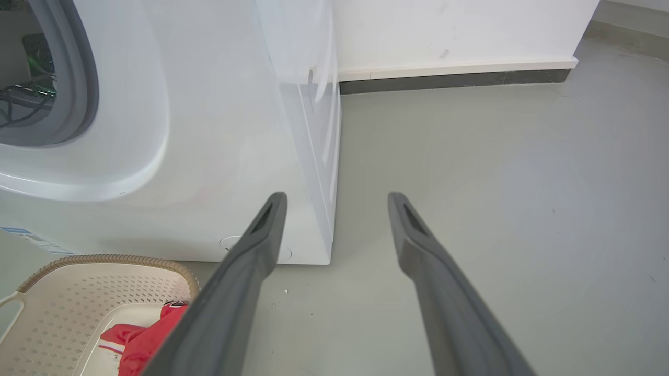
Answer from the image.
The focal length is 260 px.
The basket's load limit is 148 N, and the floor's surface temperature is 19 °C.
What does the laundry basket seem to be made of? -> The basket seems to be made of plastic.
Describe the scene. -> A large white front-loading machine with a round opening stands on a plain grey floor near a white wall. In front of it, at the lower left, is a light beige basket with red fabric inside. Two grey gripper fingers reach in from the bottom of the view.
Could you estimate how far pixel (283, 147) is from the camera? -> around 9.2 inches
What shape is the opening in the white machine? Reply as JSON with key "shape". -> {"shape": "round"}
Guess how far the washing machine at pixel (209, 156) is from the lens. -> around 9.7 inches
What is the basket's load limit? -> The basket's load limit is 148 N.
Who's closer to the camera, pixel (213, 151) or pixel (102, 168)? -> pixel (213, 151)
